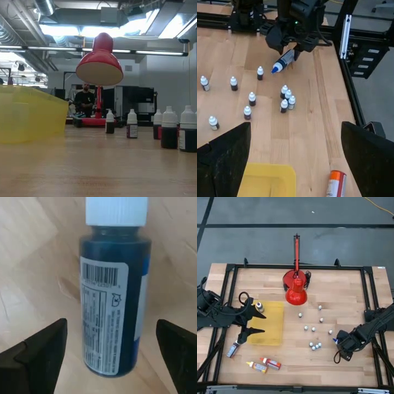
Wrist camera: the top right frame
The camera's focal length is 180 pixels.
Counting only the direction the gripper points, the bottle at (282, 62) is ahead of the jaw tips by 0.425 meters.
